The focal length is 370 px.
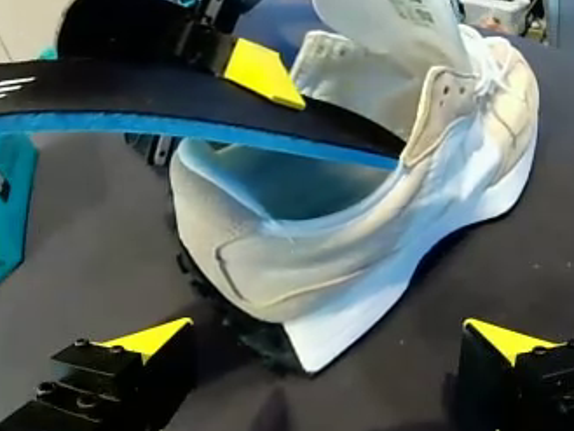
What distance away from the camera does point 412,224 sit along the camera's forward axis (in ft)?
0.55

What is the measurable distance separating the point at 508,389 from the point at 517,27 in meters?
2.35

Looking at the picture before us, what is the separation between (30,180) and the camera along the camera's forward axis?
0.50m

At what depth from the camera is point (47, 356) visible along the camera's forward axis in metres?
0.25

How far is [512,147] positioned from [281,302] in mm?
160

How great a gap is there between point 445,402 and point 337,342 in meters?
0.06

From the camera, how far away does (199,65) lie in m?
0.19

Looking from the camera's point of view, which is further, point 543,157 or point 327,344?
point 543,157

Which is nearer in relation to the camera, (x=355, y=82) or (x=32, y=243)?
(x=355, y=82)

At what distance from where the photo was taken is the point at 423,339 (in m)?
0.18

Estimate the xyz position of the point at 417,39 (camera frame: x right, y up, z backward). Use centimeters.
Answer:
(6.2, 8.5, -15.6)

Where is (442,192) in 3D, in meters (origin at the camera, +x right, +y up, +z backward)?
(0.076, 0.010, -0.169)

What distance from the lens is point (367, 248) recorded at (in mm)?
156

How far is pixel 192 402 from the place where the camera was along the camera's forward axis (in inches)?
7.61

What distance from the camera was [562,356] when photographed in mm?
65

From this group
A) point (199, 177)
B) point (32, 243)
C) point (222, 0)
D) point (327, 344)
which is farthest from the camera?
point (32, 243)

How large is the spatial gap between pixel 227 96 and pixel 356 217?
69 millimetres

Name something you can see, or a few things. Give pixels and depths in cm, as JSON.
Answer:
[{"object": "shoe", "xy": [447, 164], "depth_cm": 16.4}]
